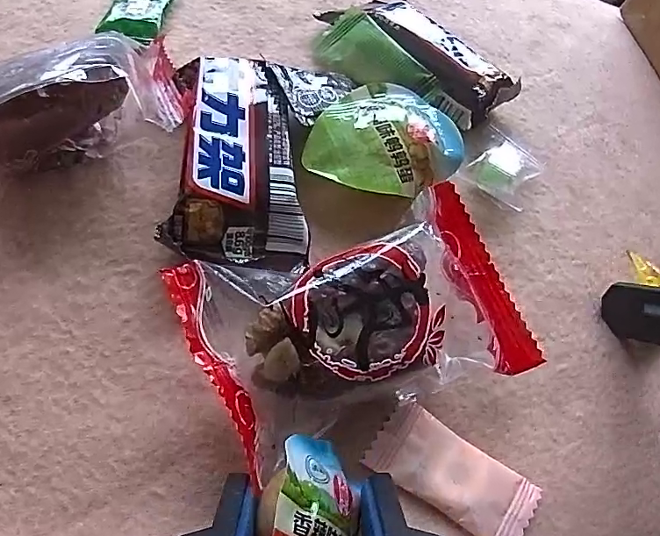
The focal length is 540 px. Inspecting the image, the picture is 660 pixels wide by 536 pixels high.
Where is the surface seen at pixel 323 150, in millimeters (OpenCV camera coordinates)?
(-2, -34, 154)

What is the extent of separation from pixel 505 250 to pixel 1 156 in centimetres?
15.8

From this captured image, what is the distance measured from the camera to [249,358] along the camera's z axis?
11.9 cm

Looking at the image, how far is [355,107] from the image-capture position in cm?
16.2

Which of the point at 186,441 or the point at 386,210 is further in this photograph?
the point at 386,210

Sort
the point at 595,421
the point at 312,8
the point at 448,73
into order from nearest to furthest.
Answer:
the point at 595,421, the point at 448,73, the point at 312,8

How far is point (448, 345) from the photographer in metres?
0.137

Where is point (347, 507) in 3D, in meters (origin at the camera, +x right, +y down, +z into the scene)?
(0.004, 0.050, 0.106)

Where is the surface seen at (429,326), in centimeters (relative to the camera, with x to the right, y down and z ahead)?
(2.3, 1.3, 12.3)

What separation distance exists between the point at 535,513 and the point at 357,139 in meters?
0.120

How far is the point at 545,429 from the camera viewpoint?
0.484ft

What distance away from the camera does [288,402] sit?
0.120 m

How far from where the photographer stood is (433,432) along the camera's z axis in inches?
5.40

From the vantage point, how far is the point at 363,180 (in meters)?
0.153

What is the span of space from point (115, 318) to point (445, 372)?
0.089 meters

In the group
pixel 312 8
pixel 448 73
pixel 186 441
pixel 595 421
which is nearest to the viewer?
pixel 186 441

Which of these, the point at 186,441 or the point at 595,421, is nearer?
the point at 186,441

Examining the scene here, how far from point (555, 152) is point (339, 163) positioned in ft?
0.342

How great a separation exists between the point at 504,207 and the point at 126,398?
0.446 feet

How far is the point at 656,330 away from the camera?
0.153m

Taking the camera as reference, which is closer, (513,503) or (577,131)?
(513,503)

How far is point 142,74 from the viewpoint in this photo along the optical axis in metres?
0.138

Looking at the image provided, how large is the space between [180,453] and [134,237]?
0.061 meters
